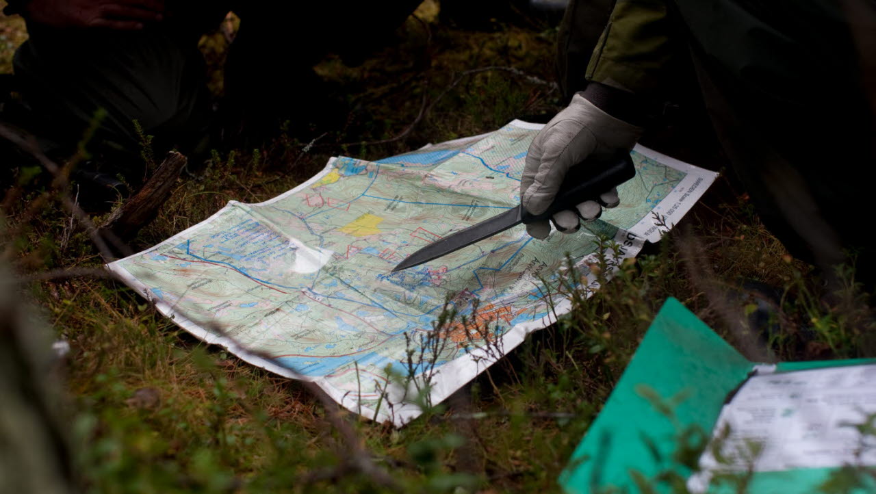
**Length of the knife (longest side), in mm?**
238

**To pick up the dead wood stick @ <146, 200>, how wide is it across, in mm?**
27

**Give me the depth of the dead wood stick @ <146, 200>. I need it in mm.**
877

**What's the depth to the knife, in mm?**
813

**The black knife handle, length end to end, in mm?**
114

